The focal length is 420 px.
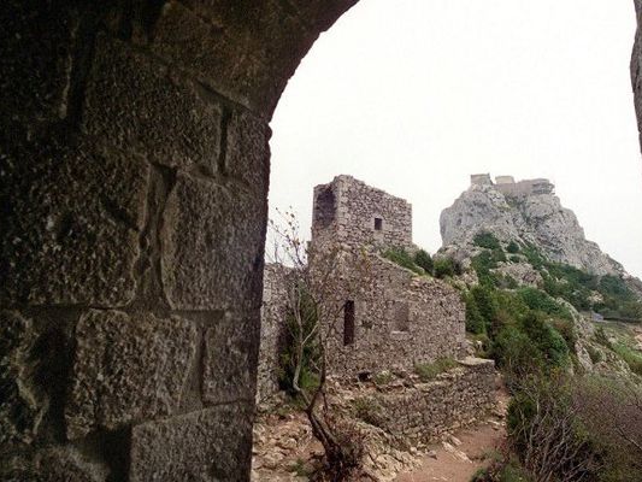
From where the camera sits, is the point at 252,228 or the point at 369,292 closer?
the point at 252,228

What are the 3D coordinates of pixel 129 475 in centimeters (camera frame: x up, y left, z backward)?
(-53, 44, -98)

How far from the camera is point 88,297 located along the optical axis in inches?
37.1

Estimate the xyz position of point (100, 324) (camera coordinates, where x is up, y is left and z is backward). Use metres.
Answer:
(-0.19, 0.49, -0.96)

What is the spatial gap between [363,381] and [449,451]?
8.35 ft

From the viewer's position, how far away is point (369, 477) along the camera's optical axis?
22.5ft

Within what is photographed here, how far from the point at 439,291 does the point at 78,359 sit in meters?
13.7

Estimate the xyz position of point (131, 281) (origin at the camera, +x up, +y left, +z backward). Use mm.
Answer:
(-96, 449, -1023)

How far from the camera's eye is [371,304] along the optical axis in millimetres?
11513

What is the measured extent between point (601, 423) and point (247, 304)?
10657mm

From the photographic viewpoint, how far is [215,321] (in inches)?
47.2

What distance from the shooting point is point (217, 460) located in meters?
1.16

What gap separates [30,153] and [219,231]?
1.57 ft

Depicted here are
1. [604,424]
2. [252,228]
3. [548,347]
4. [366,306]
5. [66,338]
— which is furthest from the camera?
[548,347]

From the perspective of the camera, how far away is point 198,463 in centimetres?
112

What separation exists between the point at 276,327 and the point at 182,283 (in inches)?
333

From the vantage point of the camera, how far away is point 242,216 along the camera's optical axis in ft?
4.24

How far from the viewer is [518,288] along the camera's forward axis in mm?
25549

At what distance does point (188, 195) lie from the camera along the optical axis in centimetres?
116

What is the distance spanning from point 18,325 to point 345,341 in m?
10.6

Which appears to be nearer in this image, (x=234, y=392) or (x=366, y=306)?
(x=234, y=392)

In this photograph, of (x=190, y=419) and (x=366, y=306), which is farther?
(x=366, y=306)

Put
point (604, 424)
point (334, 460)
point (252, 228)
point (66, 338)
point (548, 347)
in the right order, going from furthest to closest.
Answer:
point (548, 347)
point (604, 424)
point (334, 460)
point (252, 228)
point (66, 338)
